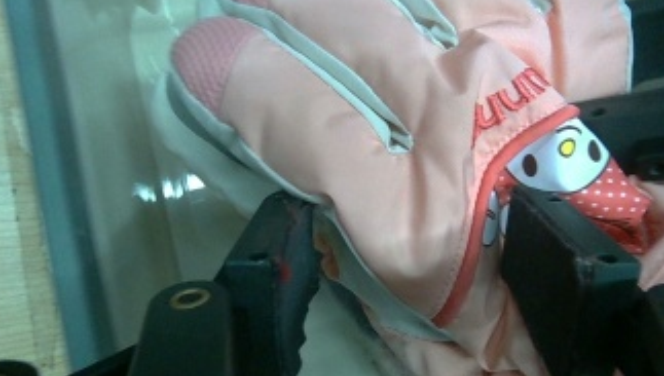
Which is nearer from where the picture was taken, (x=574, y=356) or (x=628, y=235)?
(x=574, y=356)

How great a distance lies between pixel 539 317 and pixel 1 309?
0.166m

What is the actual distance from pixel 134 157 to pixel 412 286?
12.8 cm

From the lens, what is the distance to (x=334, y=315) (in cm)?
16.7

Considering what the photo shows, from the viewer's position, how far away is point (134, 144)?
0.173 metres

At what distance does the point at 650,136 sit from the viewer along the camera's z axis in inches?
3.41

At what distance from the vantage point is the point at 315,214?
8.9 centimetres

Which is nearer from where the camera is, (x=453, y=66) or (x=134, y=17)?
(x=453, y=66)

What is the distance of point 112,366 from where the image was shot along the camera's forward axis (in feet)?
0.220

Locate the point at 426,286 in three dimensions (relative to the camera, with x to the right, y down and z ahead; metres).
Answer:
(0.018, 0.018, 0.081)

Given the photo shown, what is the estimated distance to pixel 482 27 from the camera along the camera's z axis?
87 millimetres

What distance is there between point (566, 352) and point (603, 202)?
43 millimetres

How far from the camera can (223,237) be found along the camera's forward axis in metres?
0.169

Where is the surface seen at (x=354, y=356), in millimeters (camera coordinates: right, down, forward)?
(9, 63, 164)

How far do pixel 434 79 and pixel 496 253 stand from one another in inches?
1.39

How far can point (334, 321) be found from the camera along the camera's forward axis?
0.167 metres

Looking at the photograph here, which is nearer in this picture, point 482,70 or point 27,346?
point 482,70

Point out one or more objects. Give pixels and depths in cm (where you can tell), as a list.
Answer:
- grey tray (68, 167)
- pink glove (387, 116): 8.4 cm
